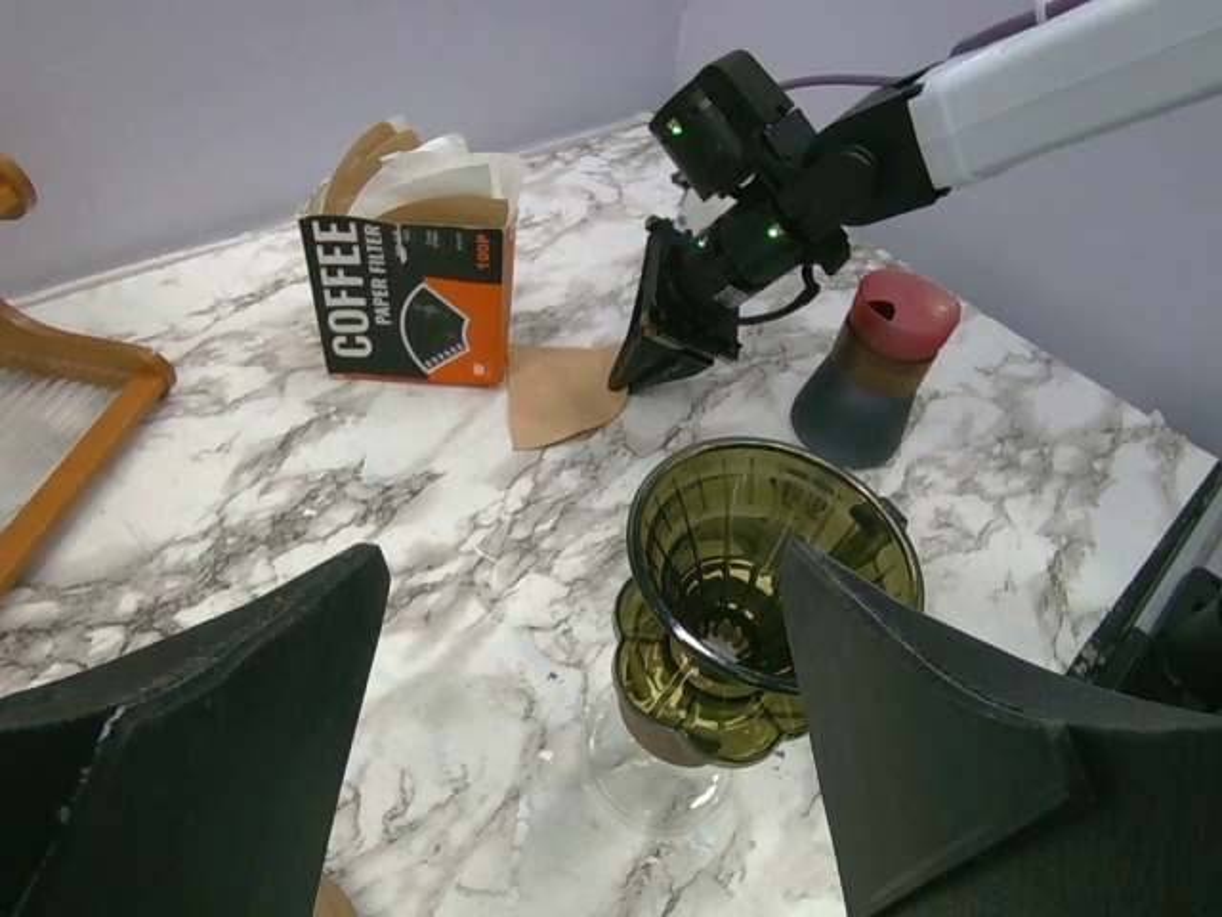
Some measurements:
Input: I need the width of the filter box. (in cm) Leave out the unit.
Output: 13.7
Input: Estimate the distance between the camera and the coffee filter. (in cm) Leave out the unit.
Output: 59.3
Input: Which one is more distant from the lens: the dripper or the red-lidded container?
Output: red-lidded container
